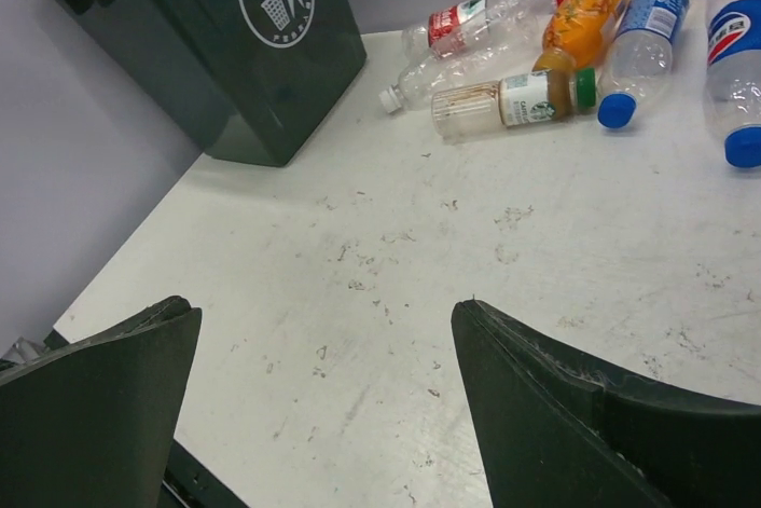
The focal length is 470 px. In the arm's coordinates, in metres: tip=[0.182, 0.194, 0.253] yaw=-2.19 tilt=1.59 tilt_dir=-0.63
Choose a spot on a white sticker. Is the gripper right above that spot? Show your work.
White sticker: at (528, 108)
Where the gripper would land: (492, 493)
Error right in the picture ≈ 0.124 m
Error up in the picture ≈ 0.351 m
Picture right, in the arm's axes = (cos(yaw), sin(yaw)) = (cos(-2.19), sin(-2.19)) = (-0.580, -0.814)
Picture up, in the arm's axes = (-sin(yaw), cos(yaw)) = (0.814, -0.580)
Move = error right * picture right + error up * picture up = 0.124 * (-0.580, -0.814) + 0.351 * (0.814, -0.580) = (0.214, -0.305) m
New position = tip + move = (0.182, 0.194) + (0.214, -0.305) = (0.396, -0.111) m
Distance to move = sqrt(0.214^2 + (-0.305)^2) = 0.373 m
Lined up (within 0.02 m)? 0.373 >= 0.02, so no
